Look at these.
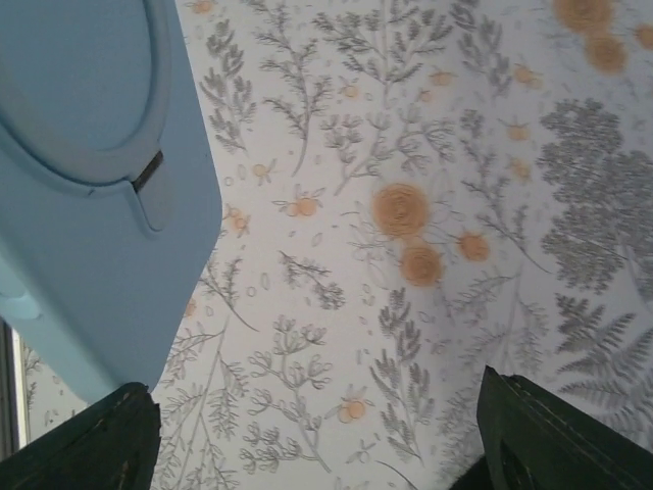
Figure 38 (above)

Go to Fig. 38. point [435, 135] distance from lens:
0.32 metres.
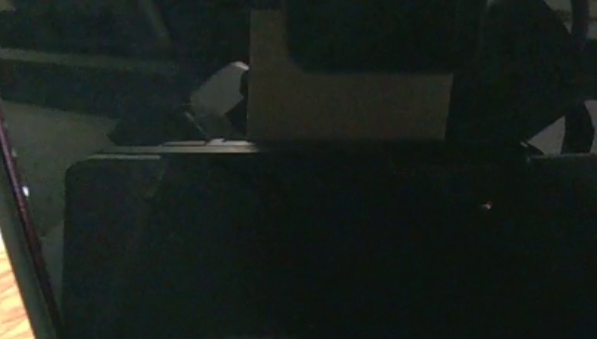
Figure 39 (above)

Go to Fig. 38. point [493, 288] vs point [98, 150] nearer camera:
Point [98, 150].
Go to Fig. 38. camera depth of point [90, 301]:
0.08 metres.
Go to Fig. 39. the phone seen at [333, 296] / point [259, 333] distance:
0.01 metres.
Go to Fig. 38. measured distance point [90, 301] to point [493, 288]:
0.27 metres.
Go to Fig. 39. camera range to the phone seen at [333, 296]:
0.07 metres.
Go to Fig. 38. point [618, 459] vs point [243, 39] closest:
Point [618, 459].
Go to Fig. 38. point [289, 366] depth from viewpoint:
0.28 metres.
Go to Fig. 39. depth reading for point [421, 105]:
0.07 metres.
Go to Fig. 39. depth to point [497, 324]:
0.07 metres.
